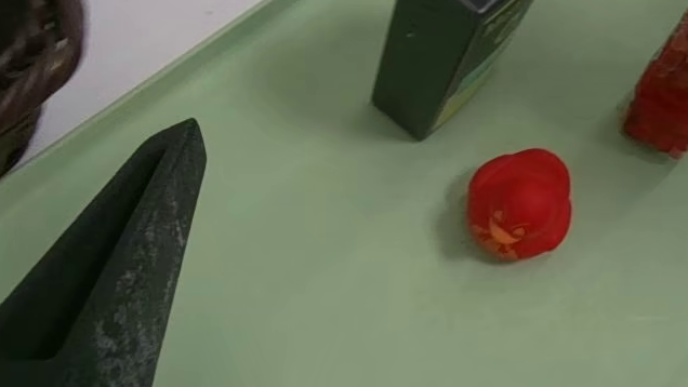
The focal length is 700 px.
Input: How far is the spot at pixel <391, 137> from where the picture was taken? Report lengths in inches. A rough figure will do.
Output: around 13 in
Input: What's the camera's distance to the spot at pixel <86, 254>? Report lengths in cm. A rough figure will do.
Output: around 9 cm
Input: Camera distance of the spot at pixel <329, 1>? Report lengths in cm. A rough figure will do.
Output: around 34 cm
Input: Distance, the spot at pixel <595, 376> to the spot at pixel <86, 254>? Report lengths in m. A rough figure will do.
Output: around 0.25 m
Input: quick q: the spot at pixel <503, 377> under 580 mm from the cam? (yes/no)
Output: yes
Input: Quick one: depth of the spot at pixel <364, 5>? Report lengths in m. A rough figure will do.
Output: around 0.35 m
